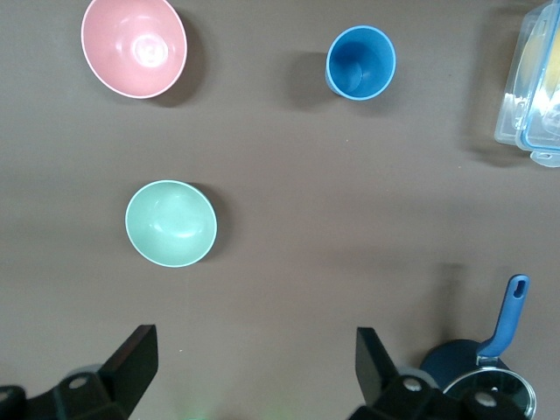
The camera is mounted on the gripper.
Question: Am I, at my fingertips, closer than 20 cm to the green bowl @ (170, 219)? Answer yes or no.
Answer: No.

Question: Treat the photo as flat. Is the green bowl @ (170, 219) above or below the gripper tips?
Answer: Above.

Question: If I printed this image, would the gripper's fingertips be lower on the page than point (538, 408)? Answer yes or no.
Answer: No.

